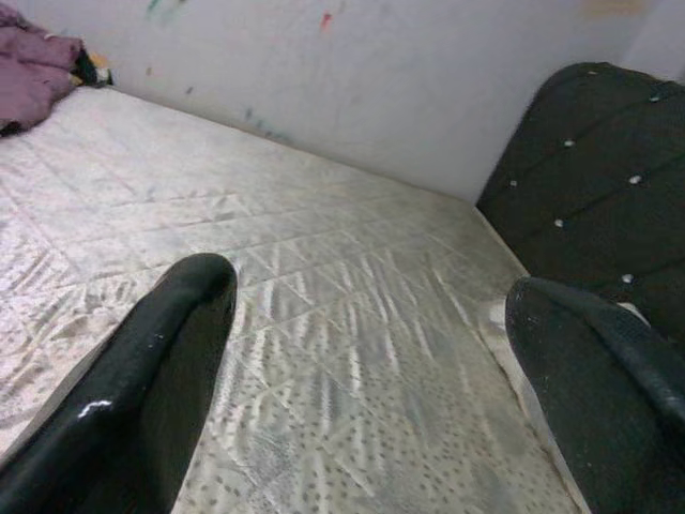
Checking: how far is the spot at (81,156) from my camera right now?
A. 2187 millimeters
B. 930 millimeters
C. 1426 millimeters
B
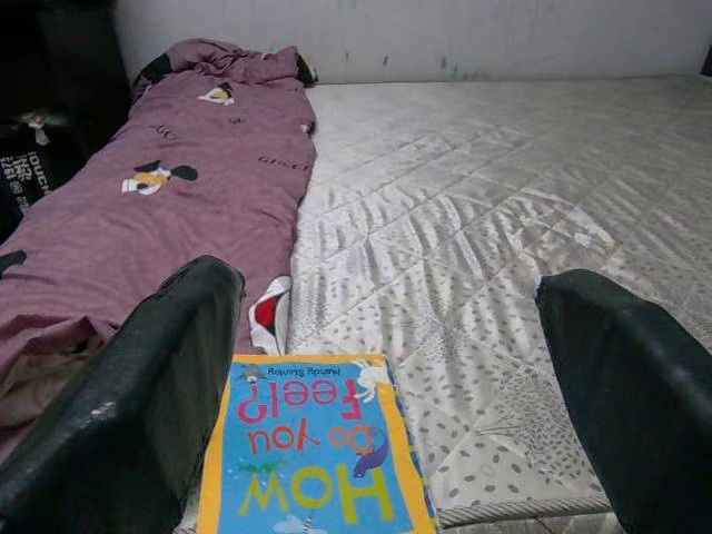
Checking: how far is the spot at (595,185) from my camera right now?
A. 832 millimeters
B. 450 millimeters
A
